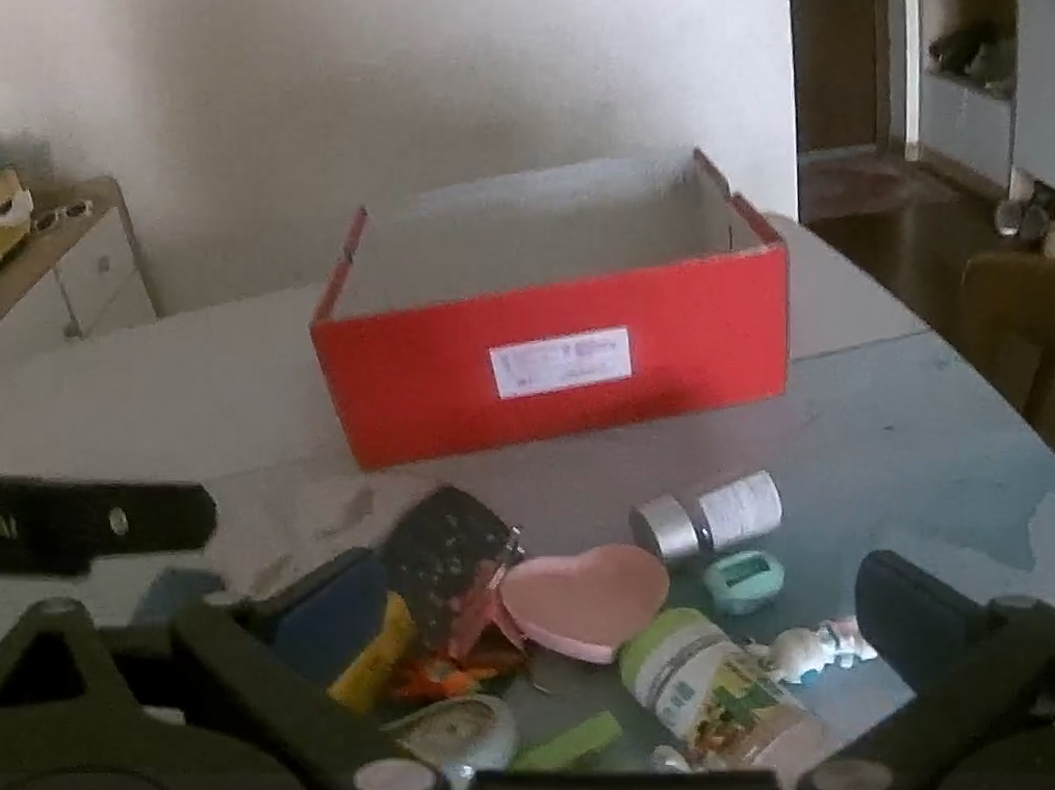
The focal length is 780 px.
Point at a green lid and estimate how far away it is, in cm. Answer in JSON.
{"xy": [680, 617], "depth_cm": 29.2}
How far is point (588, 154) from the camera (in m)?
1.33
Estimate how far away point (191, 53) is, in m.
1.07
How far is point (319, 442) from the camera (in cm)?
49.0
